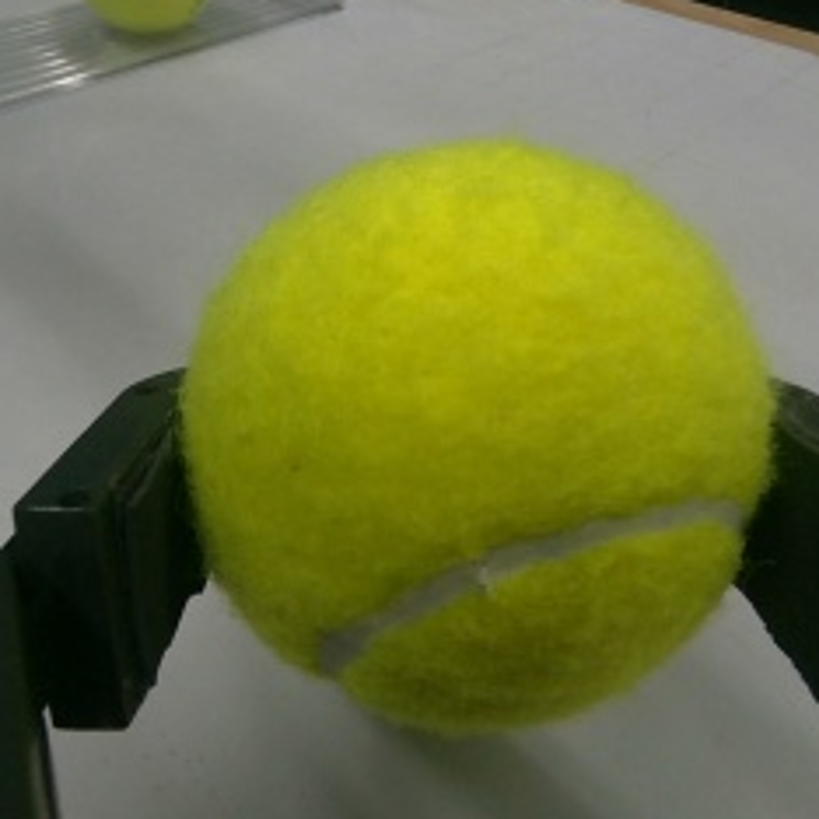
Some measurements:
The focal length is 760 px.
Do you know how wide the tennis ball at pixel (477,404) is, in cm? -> 5
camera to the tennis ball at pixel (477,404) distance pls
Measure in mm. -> 55
